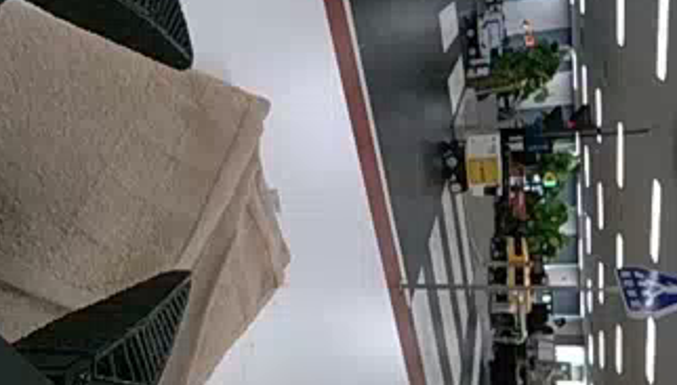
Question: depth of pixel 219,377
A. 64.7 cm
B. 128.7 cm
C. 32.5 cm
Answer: C.

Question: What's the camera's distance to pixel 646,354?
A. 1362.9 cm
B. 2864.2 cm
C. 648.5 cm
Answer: C.

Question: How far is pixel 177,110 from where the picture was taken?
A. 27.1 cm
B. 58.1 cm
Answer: A.

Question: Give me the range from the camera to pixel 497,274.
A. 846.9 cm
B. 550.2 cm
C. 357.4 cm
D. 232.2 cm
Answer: A.

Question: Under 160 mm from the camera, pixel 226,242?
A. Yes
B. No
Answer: B.

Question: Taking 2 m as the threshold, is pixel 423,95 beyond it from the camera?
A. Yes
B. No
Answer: A.

